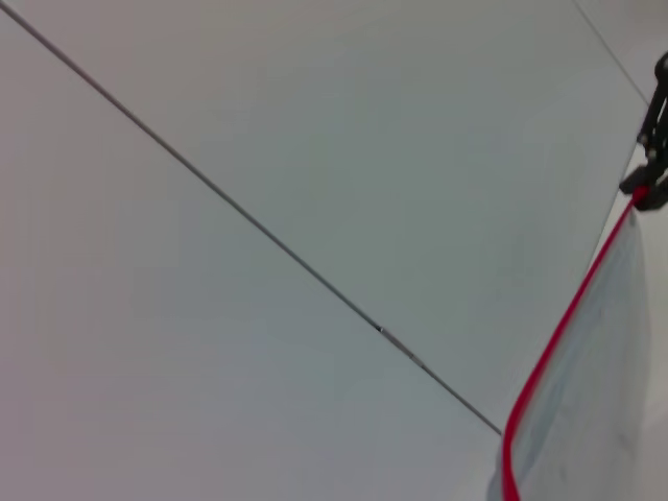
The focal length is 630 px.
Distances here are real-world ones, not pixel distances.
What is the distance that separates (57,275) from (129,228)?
0.04 meters

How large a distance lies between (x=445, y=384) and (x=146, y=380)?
0.22m

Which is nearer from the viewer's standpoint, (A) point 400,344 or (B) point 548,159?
(A) point 400,344

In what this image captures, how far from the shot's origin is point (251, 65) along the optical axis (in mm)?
403

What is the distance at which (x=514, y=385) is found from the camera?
50.5 centimetres

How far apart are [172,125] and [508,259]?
0.929 ft

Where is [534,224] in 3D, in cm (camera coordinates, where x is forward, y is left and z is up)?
(52.7, -17.1, 2.3)

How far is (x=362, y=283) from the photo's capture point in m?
0.44

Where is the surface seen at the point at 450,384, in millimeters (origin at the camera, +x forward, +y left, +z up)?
(472, -91, -97)

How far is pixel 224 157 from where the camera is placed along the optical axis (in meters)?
0.39

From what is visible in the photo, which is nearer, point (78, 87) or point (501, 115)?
point (78, 87)

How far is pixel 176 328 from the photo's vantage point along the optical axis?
370 mm

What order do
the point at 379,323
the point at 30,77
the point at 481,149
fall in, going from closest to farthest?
the point at 30,77, the point at 379,323, the point at 481,149

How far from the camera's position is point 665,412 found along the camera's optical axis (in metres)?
0.45

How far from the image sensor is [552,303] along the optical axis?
53.3 centimetres

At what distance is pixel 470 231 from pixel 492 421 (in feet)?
0.48

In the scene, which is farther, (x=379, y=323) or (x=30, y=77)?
(x=379, y=323)

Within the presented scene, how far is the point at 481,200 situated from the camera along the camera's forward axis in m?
0.50

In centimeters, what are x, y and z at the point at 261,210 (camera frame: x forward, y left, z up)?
(40.1, 4.1, 2.7)

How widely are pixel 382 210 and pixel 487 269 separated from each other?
108mm

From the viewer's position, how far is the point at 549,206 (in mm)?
538

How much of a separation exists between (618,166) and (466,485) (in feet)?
1.06

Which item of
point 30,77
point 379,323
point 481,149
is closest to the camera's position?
point 30,77
